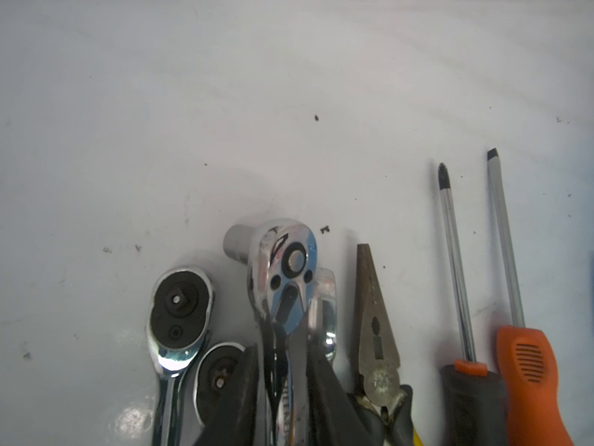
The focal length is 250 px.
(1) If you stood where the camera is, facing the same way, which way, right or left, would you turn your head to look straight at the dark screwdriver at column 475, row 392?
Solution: right
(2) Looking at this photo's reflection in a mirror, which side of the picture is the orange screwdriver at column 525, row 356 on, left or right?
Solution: left
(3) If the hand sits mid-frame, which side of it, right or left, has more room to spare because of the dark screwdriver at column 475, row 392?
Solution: left
